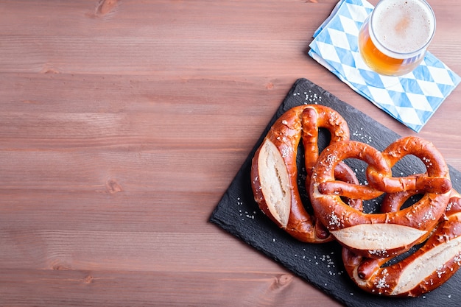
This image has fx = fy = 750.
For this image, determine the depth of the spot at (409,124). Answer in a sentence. The camera is 34.1 inches from the spot at (409,124).
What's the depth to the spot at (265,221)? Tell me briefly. Roughly 33.4 inches from the viewpoint.
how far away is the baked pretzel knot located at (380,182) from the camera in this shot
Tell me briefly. Roughly 31.2 inches from the viewpoint.
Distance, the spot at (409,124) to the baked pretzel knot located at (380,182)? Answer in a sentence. They're about 4.3 inches apart.
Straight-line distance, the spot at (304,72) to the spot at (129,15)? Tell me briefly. Close to 8.7 inches.
